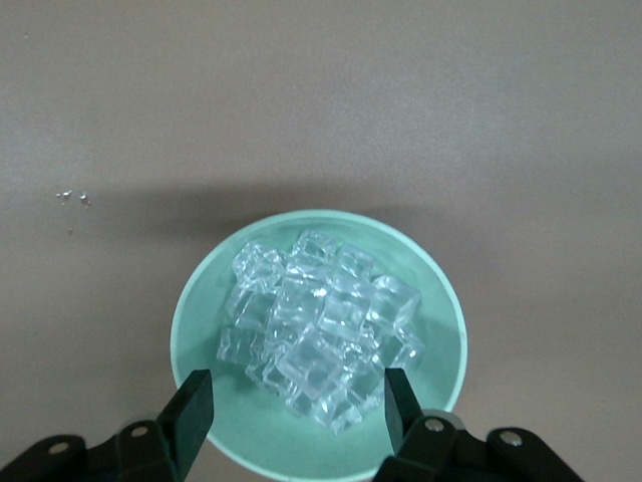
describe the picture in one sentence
A round pale green bowl holding a pile of clear ice cubes sits on a plain greyish-brown surface, with two black gripper fingers at the bottom edge.

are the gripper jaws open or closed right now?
The jaws are open, with a wide gap between them.

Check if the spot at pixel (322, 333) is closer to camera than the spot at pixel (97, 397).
yes

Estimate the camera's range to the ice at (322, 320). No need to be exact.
8 inches

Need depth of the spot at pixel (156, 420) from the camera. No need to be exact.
5 inches

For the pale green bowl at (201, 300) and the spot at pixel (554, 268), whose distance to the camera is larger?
the spot at pixel (554, 268)

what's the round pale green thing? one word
Bowl

